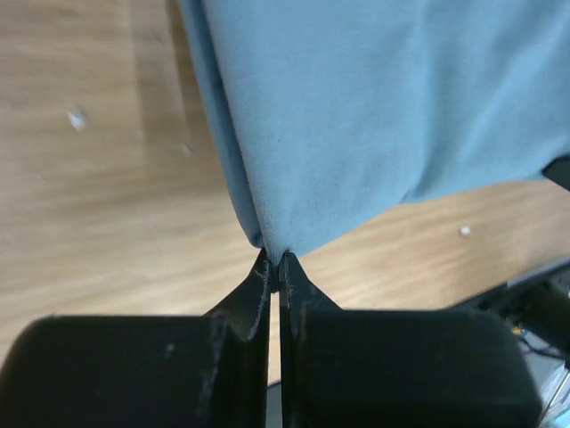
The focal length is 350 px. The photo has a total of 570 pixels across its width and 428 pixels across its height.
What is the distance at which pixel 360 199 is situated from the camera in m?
0.19

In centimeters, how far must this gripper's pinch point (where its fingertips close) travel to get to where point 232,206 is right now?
5.2

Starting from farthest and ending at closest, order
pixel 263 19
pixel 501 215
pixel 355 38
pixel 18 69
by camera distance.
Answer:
1. pixel 501 215
2. pixel 355 38
3. pixel 263 19
4. pixel 18 69

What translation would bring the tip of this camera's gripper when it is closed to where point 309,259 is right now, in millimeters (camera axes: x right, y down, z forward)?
(19, 11, 85)

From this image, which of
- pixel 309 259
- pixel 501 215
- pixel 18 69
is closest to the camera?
pixel 18 69

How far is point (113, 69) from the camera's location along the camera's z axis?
0.14 meters

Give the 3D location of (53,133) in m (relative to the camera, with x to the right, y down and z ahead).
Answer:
(-0.091, -0.032, 0.136)

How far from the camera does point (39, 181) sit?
141mm

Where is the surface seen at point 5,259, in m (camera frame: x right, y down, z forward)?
(-0.120, 0.019, 0.148)

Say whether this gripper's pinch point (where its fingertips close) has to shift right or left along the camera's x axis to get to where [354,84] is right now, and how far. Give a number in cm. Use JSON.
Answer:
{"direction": "right", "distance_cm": 3.8}

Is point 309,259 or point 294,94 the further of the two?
point 309,259

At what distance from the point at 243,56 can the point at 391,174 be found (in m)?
0.10

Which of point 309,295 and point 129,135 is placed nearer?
point 309,295

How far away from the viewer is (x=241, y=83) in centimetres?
14.7

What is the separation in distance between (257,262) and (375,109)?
109 mm

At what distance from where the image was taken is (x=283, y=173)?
0.539ft

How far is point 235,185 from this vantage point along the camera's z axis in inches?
6.22

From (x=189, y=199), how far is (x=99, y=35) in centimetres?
7.8

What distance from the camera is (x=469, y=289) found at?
14.39 inches

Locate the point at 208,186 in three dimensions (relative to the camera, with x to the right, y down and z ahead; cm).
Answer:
(-3.9, -1.5, 17.7)

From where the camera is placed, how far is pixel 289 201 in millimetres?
167

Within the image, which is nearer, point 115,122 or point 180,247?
point 115,122

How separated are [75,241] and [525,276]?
1.543 feet

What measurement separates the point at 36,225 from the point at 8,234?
11 millimetres

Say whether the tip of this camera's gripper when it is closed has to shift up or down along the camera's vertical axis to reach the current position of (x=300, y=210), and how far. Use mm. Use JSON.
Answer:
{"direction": "up", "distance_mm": 21}

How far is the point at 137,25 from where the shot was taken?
5.26 inches
